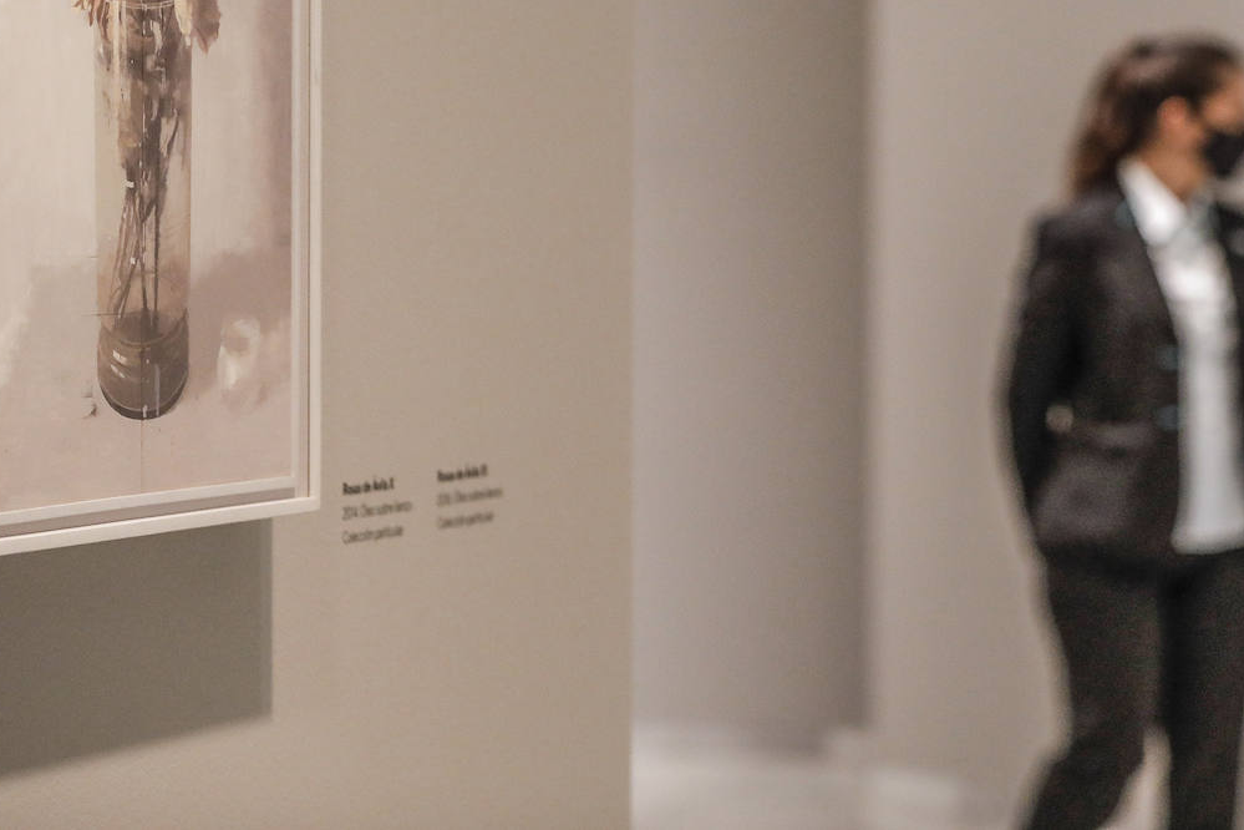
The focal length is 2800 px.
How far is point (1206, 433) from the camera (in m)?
4.589
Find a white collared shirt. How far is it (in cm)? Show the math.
Pixel: (1198, 363)
Opposite edges: (1143, 165), (1229, 547)
Span in pixels = sqrt((1229 - 1143)^2 + (547 - 165)^2) = 392 px
True span ≈ 64.4 cm
Depth = focal length * true span / span in pixels = 2800 * 64.4 / 392 = 460.0 cm
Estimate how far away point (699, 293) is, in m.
5.963
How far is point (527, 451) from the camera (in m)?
2.913
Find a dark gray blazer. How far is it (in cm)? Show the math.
Pixel: (1113, 381)
Opposite edges: (1100, 553), (1120, 190)
Span in pixels = sqrt((1120 - 1100)^2 + (553 - 190)^2) = 364 px
True span ≈ 59.7 cm
Depth = focal length * true span / span in pixels = 2800 * 59.7 / 364 = 459.2 cm
